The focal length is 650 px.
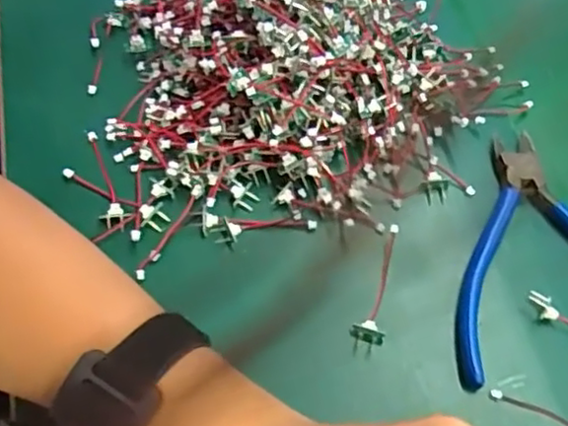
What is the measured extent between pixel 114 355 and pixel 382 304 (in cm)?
14.2

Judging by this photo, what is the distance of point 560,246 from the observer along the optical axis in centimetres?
35.0

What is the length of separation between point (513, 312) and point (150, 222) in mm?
193

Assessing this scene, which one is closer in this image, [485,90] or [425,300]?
[425,300]

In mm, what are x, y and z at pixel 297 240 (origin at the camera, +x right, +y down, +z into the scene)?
(7, 14, 349)

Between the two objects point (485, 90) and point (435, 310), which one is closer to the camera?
point (435, 310)

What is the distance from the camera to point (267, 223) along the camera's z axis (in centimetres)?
35.2

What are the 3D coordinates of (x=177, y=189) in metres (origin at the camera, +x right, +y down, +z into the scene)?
(-0.059, -0.013, 0.359)

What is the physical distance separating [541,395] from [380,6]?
0.22 metres

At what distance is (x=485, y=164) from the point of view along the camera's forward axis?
37.1 cm

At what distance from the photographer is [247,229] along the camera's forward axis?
0.35 m

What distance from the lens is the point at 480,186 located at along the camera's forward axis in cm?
36.6

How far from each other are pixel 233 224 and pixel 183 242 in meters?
0.03

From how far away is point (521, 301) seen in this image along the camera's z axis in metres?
0.34

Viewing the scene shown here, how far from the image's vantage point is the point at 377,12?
0.36 meters

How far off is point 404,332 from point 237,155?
12.7cm

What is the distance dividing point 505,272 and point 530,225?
33 millimetres

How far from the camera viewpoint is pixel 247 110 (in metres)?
0.35

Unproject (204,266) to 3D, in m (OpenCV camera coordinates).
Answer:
(-0.041, 0.028, 0.342)

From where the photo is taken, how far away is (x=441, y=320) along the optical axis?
1.099 feet

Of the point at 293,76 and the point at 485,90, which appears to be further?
the point at 485,90
